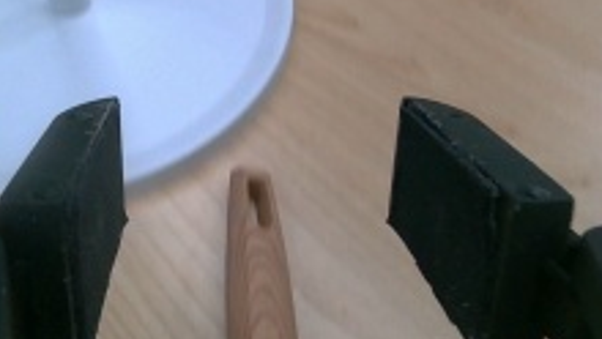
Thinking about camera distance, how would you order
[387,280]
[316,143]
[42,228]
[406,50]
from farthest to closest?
[406,50], [316,143], [387,280], [42,228]

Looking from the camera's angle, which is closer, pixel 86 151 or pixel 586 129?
pixel 86 151

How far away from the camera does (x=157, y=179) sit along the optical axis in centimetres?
22.7

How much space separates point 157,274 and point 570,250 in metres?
0.163

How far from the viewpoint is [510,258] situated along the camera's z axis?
0.079 metres

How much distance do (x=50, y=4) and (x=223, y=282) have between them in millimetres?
157

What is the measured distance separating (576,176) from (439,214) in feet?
0.584

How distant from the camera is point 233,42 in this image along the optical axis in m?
0.259

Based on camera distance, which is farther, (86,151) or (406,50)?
(406,50)

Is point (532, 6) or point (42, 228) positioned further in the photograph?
point (532, 6)

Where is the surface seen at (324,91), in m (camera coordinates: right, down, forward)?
(0.009, -0.034, 0.262)

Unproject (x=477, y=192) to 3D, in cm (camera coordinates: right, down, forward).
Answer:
(2.3, 0.3, 8.2)

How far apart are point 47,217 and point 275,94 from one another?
19.4 centimetres

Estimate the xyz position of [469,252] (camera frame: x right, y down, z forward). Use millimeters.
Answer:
(22, 11, 85)

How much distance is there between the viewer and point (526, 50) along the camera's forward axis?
281mm

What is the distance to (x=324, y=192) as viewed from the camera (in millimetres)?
237

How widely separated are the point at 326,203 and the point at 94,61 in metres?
0.117

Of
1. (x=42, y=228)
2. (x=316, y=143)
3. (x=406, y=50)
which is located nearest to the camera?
(x=42, y=228)

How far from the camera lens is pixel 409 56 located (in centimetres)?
27.5

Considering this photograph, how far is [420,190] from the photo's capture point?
9.8 centimetres

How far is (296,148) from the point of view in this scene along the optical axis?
0.806 ft

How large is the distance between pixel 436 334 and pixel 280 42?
0.132 meters

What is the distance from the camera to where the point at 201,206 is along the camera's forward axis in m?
0.230
